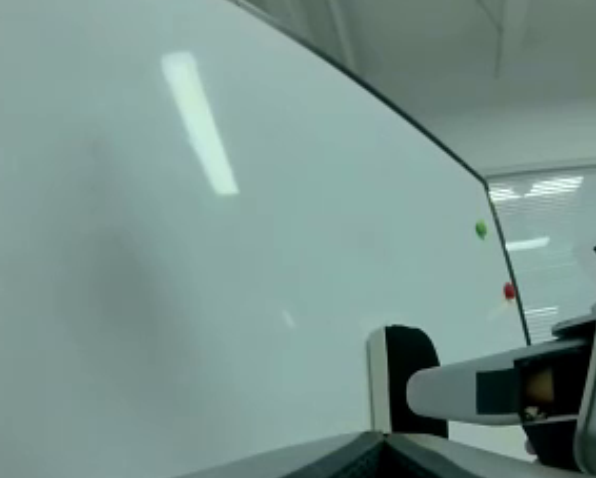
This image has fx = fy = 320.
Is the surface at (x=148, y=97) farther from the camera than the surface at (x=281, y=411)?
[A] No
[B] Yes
B
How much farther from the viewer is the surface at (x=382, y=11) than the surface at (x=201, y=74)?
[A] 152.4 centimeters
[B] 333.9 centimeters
A
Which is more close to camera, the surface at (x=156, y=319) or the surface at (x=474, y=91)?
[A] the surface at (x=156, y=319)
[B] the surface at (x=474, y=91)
A
